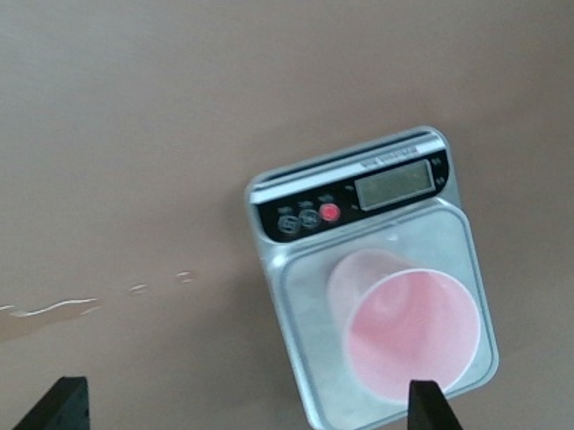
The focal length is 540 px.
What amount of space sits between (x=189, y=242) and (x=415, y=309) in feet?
0.54

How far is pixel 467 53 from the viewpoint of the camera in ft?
1.25

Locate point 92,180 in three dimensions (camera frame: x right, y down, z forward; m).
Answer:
(-0.128, -0.023, 0.356)

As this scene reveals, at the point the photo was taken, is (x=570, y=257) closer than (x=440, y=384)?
No

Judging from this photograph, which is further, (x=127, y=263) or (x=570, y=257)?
(x=570, y=257)

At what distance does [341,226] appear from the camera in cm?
37.1

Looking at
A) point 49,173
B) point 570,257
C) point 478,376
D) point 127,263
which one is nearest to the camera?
point 49,173

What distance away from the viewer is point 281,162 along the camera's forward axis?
1.234 feet

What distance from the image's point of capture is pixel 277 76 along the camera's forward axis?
362 millimetres

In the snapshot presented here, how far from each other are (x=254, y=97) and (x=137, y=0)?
3.78 inches

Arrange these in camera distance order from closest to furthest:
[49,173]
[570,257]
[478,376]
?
1. [49,173]
2. [478,376]
3. [570,257]

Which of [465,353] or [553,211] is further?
[553,211]

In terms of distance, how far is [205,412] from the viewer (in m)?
0.41

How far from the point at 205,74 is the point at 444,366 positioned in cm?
25.8

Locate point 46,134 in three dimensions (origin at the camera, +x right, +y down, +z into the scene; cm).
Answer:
(-15.4, -5.2, 34.4)

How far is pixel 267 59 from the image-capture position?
35.8 cm

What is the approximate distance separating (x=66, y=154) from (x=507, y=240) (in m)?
0.33

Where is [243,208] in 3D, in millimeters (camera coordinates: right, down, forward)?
(-30, -5, 379)

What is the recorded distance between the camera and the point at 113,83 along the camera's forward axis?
1.128 feet

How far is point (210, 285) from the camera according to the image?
1.273 ft

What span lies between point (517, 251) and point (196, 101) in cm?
27.3

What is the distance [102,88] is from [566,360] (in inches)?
16.75

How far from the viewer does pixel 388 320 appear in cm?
38.6
